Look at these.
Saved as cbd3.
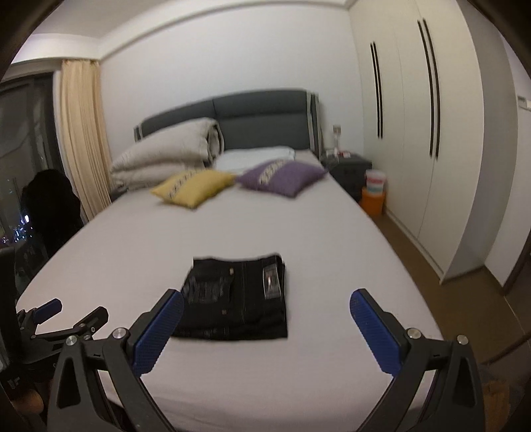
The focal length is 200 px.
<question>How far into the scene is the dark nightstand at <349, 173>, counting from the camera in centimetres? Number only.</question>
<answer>177.7</answer>
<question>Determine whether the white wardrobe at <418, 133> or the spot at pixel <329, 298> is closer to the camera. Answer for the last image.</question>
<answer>spot at pixel <329, 298></answer>
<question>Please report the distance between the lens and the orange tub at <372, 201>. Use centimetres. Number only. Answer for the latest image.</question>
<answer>164.8</answer>
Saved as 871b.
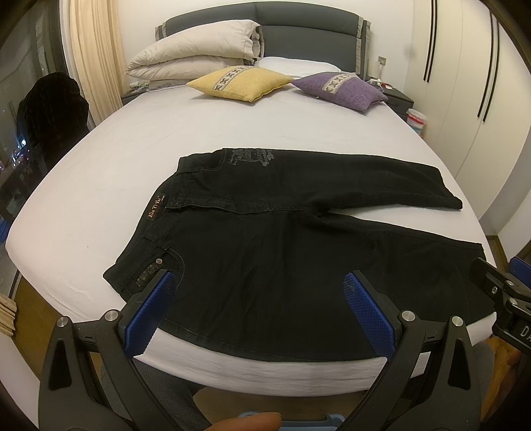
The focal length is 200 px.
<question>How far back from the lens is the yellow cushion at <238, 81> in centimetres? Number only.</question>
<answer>77.4</answer>
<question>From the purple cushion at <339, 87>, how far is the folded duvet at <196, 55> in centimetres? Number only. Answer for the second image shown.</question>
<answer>98.2</answer>
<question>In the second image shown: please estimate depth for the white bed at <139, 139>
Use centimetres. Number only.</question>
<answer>63.7</answer>
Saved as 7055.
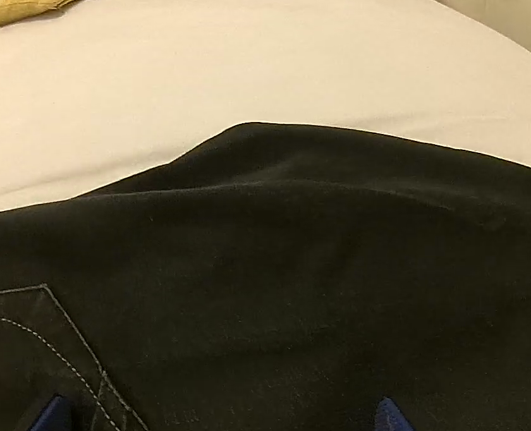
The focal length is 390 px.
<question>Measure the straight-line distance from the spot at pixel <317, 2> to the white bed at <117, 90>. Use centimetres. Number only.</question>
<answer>38.1</answer>
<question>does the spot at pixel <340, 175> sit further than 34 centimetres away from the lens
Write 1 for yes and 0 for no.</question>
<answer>0</answer>
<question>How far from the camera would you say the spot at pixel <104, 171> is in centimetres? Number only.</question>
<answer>19.7</answer>
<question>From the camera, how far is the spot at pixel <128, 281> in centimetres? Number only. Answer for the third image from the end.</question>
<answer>59.7</answer>
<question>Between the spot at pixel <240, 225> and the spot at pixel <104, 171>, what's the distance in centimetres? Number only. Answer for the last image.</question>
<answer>9.6</answer>
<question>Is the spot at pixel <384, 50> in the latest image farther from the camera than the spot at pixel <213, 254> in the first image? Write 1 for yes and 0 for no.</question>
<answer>0</answer>
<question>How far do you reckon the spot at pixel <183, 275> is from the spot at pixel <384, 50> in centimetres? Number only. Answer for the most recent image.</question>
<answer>33.2</answer>
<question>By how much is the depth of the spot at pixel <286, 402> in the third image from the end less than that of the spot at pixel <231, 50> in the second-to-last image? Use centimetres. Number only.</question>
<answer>70.4</answer>
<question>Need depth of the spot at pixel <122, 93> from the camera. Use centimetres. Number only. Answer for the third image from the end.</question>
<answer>159.2</answer>
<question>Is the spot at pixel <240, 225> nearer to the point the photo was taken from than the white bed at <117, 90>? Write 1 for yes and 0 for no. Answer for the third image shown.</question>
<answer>1</answer>
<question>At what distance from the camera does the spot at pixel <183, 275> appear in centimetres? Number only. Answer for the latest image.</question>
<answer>13.2</answer>
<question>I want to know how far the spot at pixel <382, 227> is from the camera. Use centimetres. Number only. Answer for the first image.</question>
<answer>155.9</answer>
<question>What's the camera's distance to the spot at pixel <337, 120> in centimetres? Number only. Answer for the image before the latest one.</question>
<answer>67.5</answer>
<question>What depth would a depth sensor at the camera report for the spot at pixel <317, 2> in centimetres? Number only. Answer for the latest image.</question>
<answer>51.7</answer>
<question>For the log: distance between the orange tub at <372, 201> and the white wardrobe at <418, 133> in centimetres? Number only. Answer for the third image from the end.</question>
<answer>75.8</answer>
